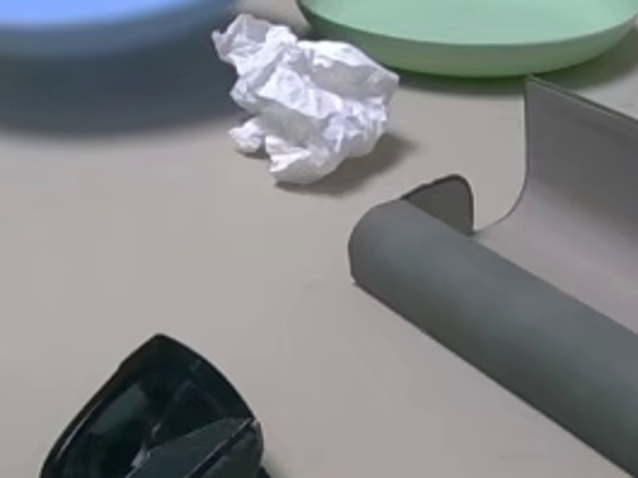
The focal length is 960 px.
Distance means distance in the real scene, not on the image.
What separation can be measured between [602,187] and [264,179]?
0.439 feet

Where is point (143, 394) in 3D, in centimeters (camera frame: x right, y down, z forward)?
(-4.5, 4.1, 25.1)

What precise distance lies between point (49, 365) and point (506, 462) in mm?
135

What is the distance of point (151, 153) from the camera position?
0.41m

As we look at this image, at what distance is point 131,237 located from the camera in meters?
0.35

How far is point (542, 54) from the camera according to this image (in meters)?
0.47

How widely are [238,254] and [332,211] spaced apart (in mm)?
45

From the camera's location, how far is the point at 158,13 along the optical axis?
0.42 metres

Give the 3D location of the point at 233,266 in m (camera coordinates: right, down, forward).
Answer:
(-0.028, 0.010, 0.331)

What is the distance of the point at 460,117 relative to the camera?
0.44 m

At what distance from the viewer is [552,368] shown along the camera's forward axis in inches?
9.80

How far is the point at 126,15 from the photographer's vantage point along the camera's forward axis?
16.27 inches

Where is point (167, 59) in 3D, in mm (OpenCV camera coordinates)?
(-74, -89, 505)

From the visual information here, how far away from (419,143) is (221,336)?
159mm

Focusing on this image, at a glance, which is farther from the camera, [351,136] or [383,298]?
[351,136]

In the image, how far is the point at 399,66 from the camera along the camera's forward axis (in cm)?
48.4

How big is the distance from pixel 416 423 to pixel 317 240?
0.10 meters

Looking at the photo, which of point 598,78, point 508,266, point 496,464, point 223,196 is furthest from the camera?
point 598,78

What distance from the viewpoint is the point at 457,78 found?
484mm

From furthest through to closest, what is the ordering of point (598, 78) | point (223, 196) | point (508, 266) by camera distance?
point (598, 78)
point (223, 196)
point (508, 266)

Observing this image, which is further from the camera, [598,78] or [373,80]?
[598,78]

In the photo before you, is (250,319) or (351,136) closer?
(250,319)

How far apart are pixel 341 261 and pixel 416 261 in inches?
1.57
